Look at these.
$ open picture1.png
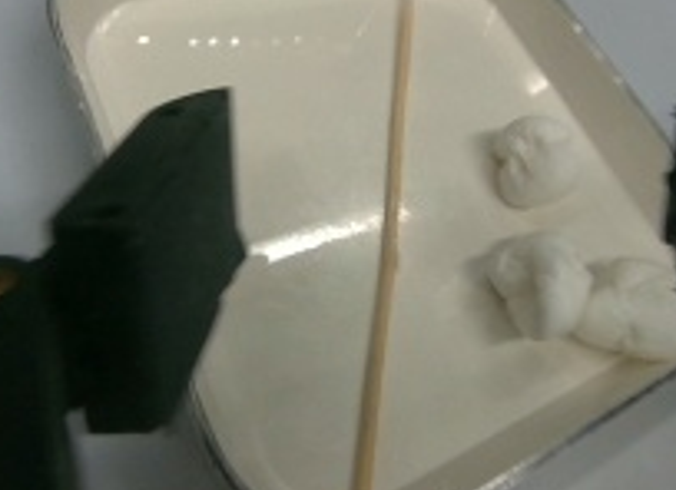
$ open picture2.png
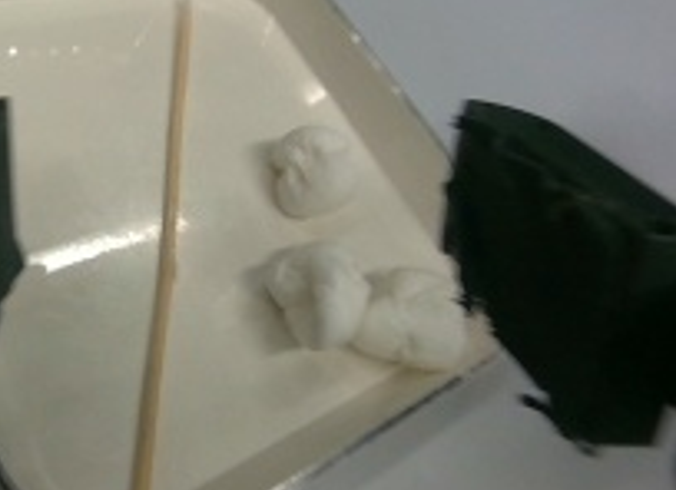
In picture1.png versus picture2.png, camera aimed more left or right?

left

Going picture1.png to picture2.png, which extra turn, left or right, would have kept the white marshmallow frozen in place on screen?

left

